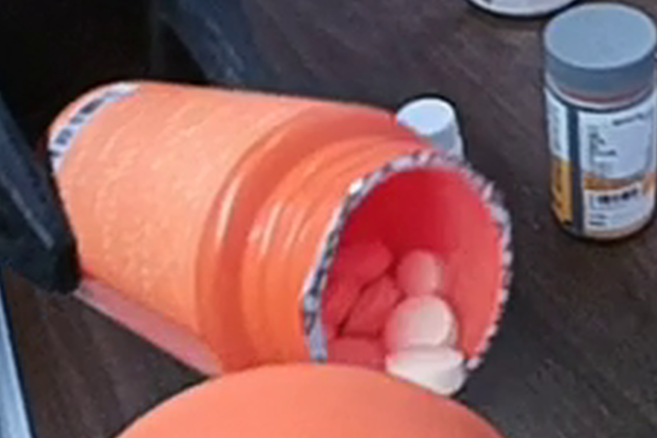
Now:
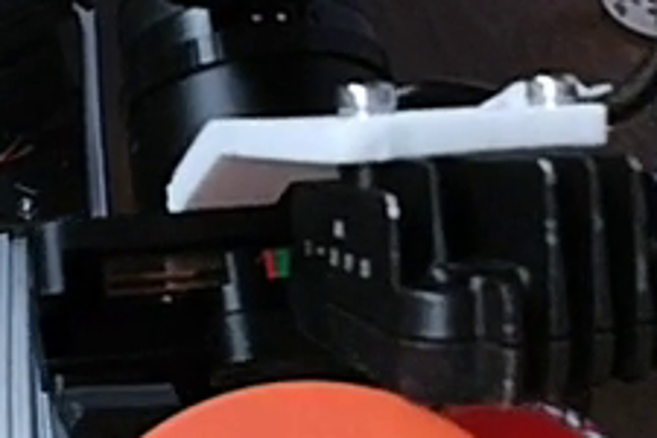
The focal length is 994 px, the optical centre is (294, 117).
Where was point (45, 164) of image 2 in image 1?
out of view
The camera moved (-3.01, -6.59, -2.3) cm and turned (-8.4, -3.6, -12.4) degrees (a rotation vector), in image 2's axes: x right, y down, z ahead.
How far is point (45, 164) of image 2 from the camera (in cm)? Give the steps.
Match in image 1: out of view, so can't triangulate
Depth ≈ 58.8 cm
